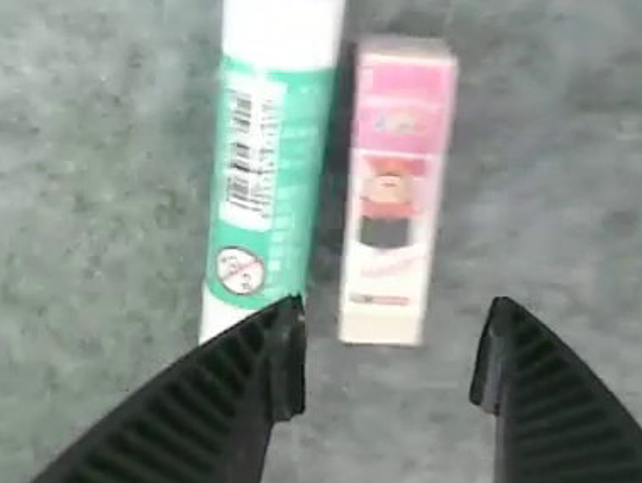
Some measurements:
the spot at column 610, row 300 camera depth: 16.8 centimeters.
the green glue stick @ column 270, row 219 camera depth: 14.9 centimeters.
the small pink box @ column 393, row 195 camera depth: 14.2 centimeters.
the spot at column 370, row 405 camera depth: 18.6 centimeters.
